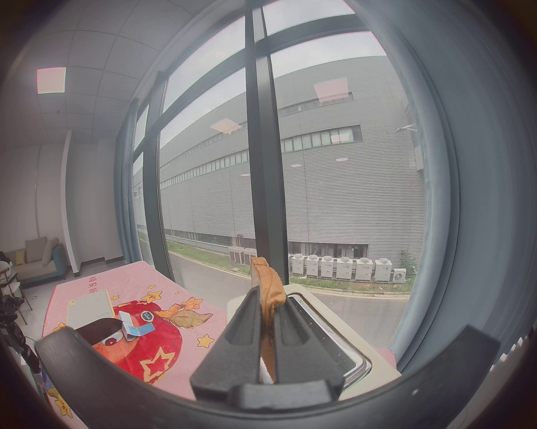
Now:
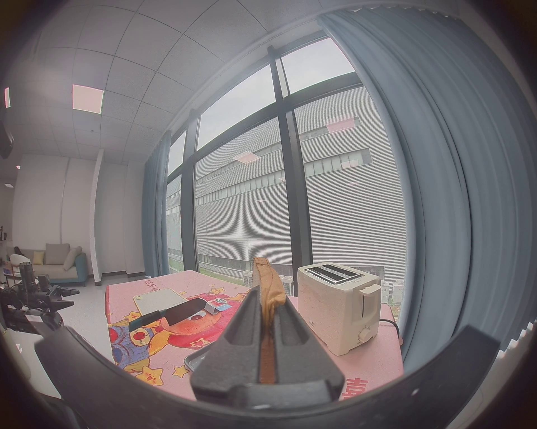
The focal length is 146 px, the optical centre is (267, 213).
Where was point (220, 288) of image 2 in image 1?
[159, 292]
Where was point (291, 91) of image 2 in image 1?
[268, 34]
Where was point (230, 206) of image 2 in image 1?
[191, 179]
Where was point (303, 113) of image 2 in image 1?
[281, 56]
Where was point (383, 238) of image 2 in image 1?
[390, 229]
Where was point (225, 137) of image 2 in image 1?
[188, 96]
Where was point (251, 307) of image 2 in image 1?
on the gripper
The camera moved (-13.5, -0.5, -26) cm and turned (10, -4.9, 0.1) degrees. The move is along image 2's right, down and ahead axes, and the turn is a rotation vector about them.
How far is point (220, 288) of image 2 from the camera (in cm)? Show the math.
Match in image 1: (159, 292)
Lens distortion: too large to triangulate
Estimated depth ≈ 65.8 cm
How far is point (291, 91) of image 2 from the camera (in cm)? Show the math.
Match in image 1: (268, 34)
Lens distortion: too large to triangulate
Estimated depth ≈ 96.1 cm
